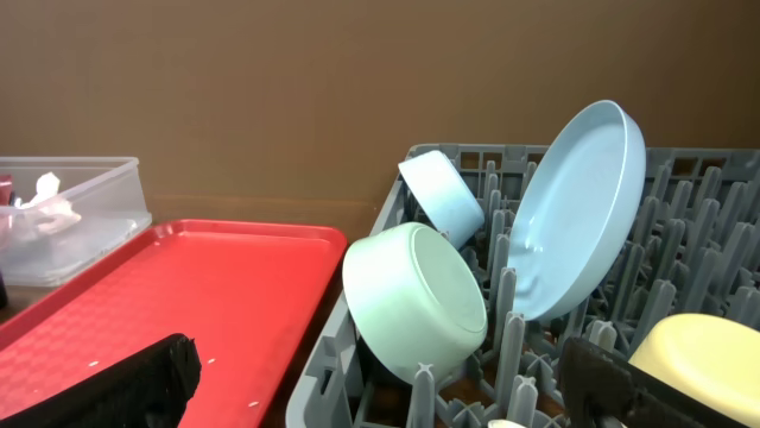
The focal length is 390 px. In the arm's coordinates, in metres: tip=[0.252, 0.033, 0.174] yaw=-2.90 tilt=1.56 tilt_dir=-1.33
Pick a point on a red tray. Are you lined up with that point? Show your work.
Red tray: pixel (220, 281)
Spot straight below the gripper: below the picture
Gap right in the picture ≈ -0.189 m
Gap up in the picture ≈ 0.301 m
Picture right, in the arm's axes = (cos(yaw), sin(yaw)) = (cos(-2.90), sin(-2.90)) = (-0.971, -0.239)
Picture up, in the arm's axes = (-sin(yaw), cos(yaw)) = (0.239, -0.971)
Move = gap right · picture right + gap up · picture up = -0.189 · (-0.971, -0.239) + 0.301 · (0.239, -0.971) = (0.255, -0.247) m
New position = tip + move = (0.252, 0.033) + (0.255, -0.247) = (0.507, -0.214) m
Length of the move = √(0.255² + (-0.247)²) = 0.355 m
Lined up (within 0.02 m)? 0.355 ≥ 0.02, so no
